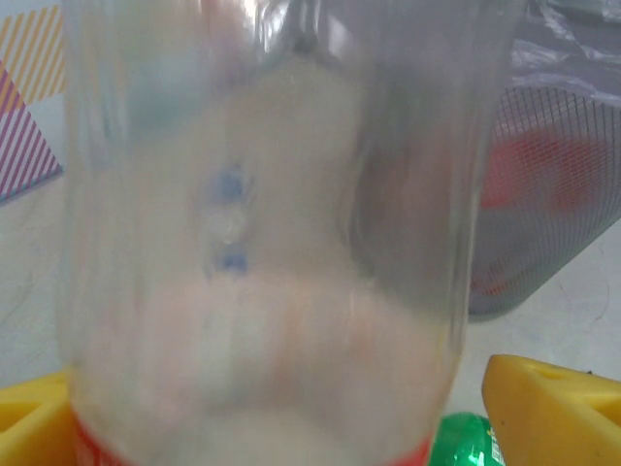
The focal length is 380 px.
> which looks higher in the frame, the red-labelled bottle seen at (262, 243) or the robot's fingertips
The red-labelled bottle seen at (262, 243) is higher in the frame.
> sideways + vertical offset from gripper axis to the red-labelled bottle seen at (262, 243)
Shift 0.033 m to the left and 0.064 m down.
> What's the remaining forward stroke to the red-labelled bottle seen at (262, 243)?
About 0.196 m, forward only.
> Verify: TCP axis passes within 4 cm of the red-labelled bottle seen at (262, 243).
nope
